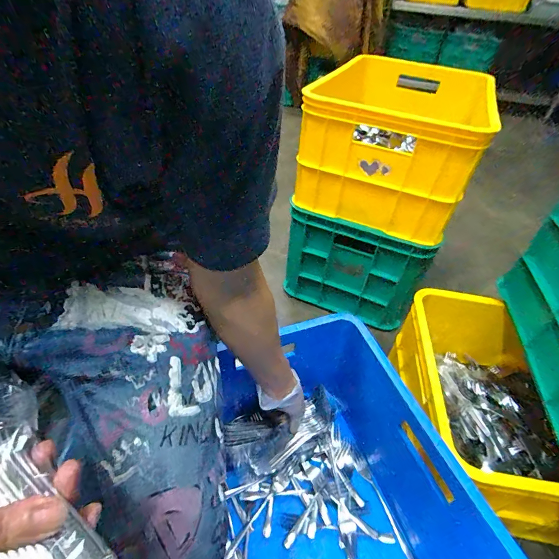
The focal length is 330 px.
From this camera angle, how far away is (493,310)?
0.784 meters

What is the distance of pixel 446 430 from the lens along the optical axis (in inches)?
19.13

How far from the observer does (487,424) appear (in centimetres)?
66.4

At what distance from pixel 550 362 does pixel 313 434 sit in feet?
1.372

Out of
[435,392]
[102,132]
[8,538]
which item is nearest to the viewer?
[8,538]

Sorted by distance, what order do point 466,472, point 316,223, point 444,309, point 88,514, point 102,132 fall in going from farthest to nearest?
point 444,309 > point 316,223 > point 466,472 > point 102,132 > point 88,514

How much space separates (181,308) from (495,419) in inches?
26.28

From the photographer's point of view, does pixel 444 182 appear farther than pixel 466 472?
Yes

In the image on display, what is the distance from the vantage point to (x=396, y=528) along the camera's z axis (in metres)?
0.583

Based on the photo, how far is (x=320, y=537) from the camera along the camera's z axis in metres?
0.568

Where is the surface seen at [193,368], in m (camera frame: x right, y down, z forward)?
(-0.094, 0.097, 0.363)

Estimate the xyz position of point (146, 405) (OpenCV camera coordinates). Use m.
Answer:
(-0.129, 0.123, 0.322)

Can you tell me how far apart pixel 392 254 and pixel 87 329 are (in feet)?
2.061

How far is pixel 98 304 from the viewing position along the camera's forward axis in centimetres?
35.0

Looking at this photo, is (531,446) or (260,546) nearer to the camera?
(260,546)

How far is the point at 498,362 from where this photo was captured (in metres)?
0.777

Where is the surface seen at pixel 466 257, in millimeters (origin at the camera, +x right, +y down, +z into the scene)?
(792, -93, 1403)

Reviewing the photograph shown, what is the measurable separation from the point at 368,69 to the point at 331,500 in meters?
1.120

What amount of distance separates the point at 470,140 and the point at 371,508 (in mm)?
663

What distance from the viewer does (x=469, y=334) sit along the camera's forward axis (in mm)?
844

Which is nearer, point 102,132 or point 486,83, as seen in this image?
point 102,132

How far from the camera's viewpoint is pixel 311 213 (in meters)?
0.784

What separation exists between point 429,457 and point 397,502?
0.181 m
